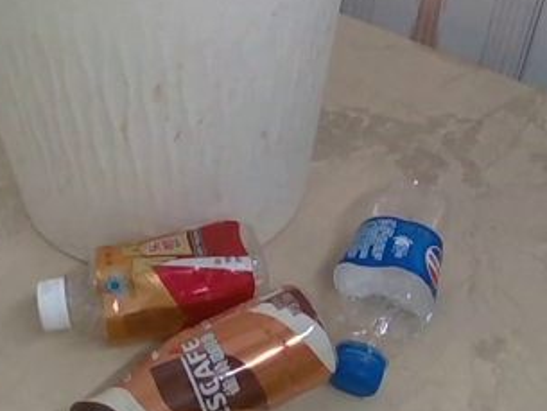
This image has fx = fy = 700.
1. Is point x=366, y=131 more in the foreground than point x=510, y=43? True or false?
True.
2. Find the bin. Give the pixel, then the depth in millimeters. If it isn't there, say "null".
x=153, y=61, 350 mm
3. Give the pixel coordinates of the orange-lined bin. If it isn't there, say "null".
null
